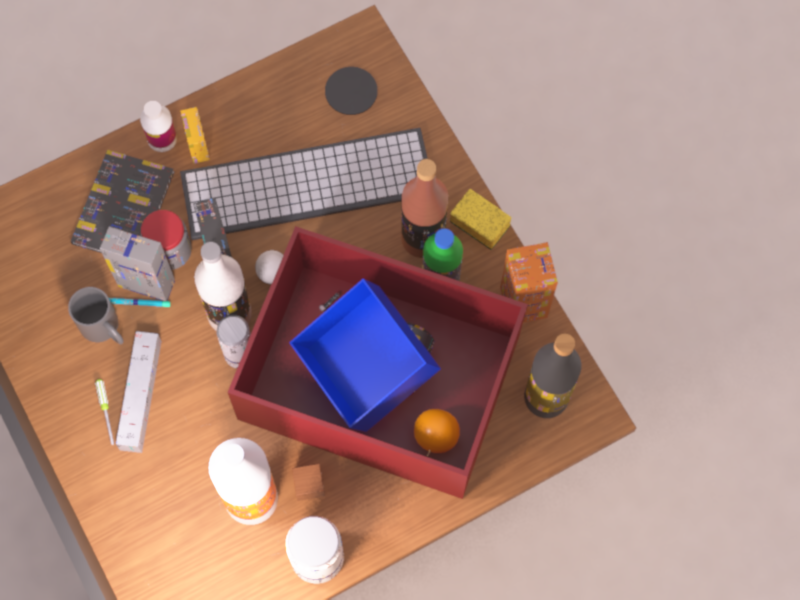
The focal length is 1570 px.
- Euclidean the box at <530, 279>–the surface at <487, 353>: 0.2 m
- point-to-point distance the surface at <615, 367>–the bottle at <443, 254>: 1.0 m
- the surface at <366, 301> ↔ the cube at <308, 482> distance: 0.3 m
- depth to the bottle at <443, 254>: 2.6 m
- the cube at <308, 482> distance from lens: 2.5 m
- the box at <530, 279> depth: 2.5 m
- depth at the surface at <615, 367>: 3.5 m
